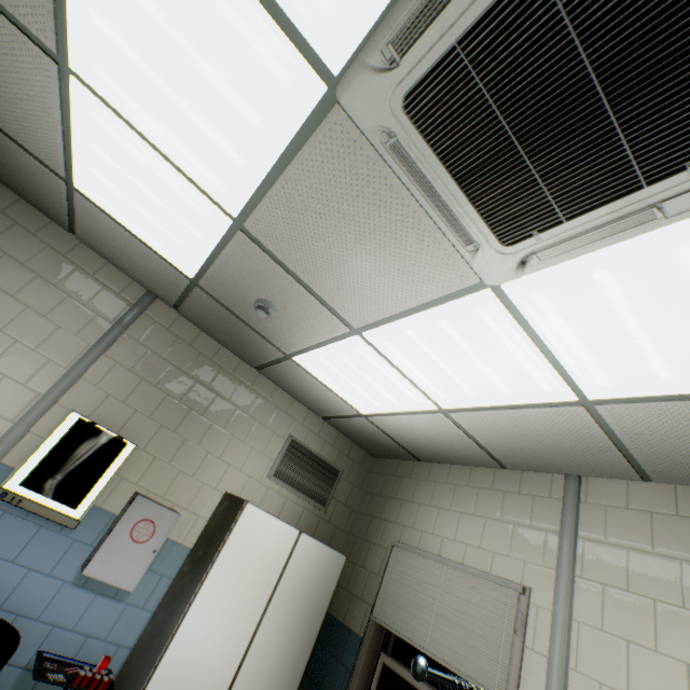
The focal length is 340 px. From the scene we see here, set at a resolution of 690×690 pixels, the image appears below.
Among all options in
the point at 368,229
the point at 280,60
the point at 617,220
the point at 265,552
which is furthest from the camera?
the point at 265,552

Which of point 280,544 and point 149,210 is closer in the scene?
point 149,210

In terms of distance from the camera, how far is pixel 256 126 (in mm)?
1453

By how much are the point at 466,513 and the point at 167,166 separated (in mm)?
3486

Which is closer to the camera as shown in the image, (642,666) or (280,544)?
(642,666)

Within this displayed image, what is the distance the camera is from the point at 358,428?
3.89 m

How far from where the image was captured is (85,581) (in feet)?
8.66

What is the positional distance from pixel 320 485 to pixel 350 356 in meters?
2.03

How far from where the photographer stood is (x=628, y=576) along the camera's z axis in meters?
2.13

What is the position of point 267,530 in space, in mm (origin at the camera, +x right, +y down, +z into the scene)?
(-656, 1583, 2938)

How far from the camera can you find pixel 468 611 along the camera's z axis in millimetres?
2578

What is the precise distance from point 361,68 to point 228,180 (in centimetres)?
94

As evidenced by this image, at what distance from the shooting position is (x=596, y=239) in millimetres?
1184

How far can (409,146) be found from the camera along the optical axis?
1.19 meters

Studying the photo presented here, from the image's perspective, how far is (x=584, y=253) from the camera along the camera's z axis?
4.11 feet

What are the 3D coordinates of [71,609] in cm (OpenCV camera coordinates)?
(-203, 197, 256)

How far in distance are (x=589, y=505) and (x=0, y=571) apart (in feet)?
13.7

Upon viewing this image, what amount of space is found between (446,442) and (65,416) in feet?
10.4

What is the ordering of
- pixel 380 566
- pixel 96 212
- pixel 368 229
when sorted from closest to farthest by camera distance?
pixel 368 229 → pixel 96 212 → pixel 380 566

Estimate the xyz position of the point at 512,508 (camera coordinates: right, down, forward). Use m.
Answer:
(1.40, 1.36, 2.88)

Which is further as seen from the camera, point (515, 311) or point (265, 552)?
point (265, 552)

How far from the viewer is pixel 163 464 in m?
3.09

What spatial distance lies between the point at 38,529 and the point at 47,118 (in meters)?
2.77
